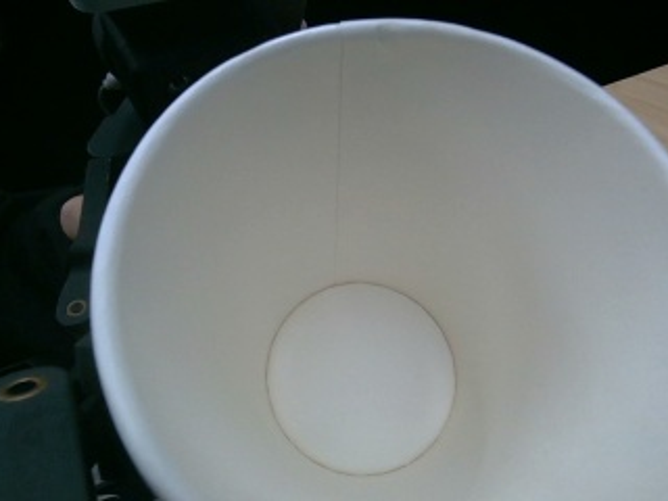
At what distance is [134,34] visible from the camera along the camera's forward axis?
0.122 metres

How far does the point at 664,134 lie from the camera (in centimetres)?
36.8

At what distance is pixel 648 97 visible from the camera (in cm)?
42.7

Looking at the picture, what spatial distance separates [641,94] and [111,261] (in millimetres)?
521

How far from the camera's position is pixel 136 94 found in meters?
0.133

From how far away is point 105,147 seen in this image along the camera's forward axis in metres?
0.146

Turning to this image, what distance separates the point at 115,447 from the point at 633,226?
0.082m

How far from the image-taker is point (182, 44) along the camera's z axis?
130 mm

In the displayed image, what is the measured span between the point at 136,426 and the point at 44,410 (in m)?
0.016

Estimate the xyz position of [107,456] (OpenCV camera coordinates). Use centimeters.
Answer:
(-3.1, 2.8, 6.3)

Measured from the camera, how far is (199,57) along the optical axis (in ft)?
0.441

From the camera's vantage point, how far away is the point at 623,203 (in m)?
0.069

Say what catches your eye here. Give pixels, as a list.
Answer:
- cup (368,261)

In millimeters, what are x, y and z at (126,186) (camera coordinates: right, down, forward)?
(-29, -9, 64)
